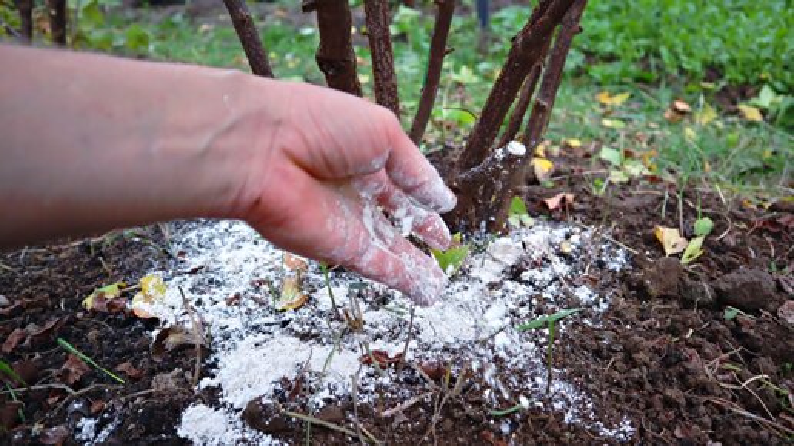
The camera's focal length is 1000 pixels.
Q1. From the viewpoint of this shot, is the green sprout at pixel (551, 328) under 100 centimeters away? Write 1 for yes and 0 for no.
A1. 1

